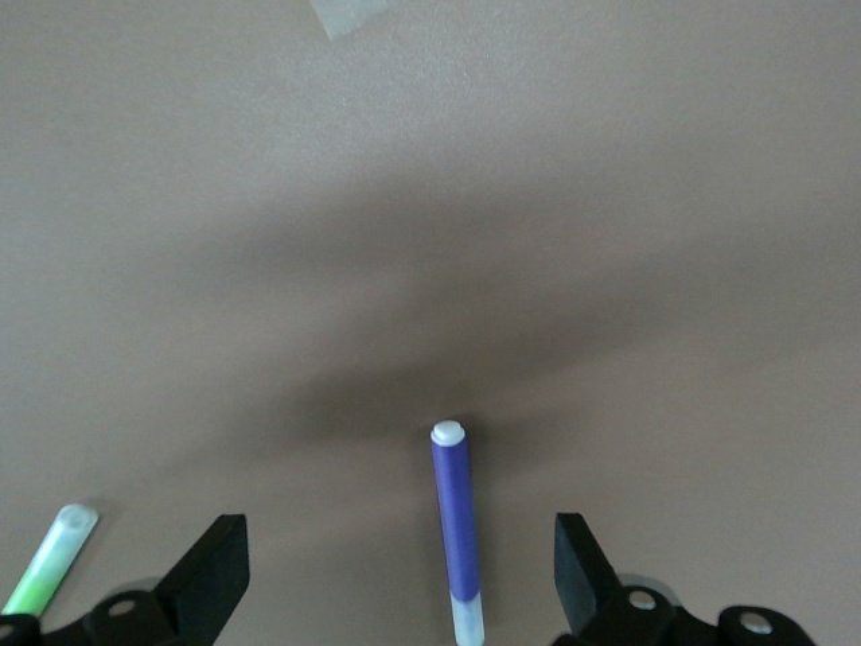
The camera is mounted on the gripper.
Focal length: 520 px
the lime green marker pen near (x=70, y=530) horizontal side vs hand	left
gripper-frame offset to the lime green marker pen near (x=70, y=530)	15.6 cm left, 3.6 cm down, 6.8 cm forward
